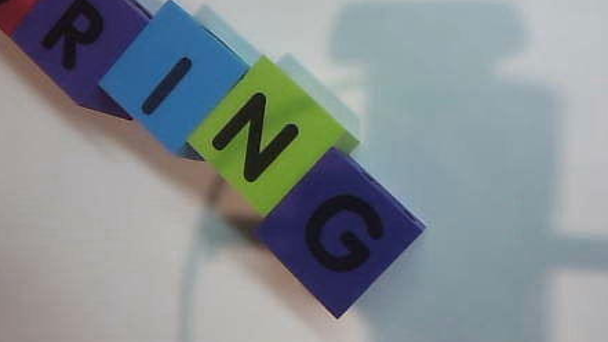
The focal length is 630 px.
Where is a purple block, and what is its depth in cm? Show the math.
Pixel: (338, 230)
Edges: (295, 274), (379, 186)
Size in pixels = sqrt((379 - 295)^2 + (274 - 186)^2) = 122 px
Real size ≈ 5.0 cm
Distance from the camera = focal length * real size / size in pixels = 630 * 5.0 / 122 = 25.8 cm
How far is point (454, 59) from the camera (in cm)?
29.8
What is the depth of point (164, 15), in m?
0.279
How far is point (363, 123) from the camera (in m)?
0.306
